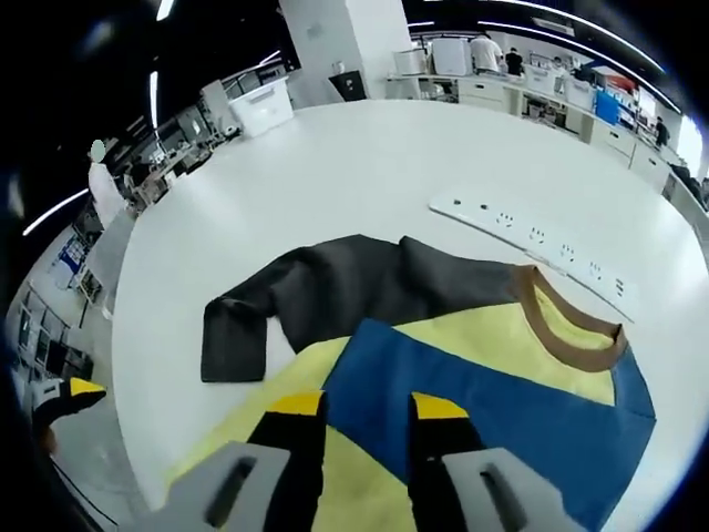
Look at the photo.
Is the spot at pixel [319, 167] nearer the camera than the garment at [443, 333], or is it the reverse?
garment at [443, 333]
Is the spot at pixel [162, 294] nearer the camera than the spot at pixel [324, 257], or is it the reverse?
spot at pixel [324, 257]
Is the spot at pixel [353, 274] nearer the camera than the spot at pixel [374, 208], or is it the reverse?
spot at pixel [353, 274]
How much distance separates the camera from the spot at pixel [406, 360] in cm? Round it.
16
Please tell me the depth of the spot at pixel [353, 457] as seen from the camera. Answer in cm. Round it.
13
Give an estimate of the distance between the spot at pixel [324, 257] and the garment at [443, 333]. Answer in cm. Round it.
13
